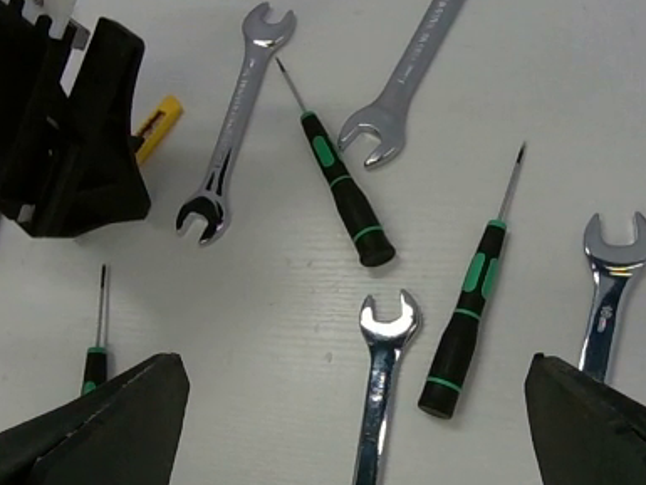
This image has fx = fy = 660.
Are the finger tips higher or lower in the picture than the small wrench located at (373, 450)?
higher

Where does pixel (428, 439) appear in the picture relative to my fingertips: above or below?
below

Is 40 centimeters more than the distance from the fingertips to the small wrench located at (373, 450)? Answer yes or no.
yes

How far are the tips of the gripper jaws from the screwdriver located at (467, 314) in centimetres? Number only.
16.1

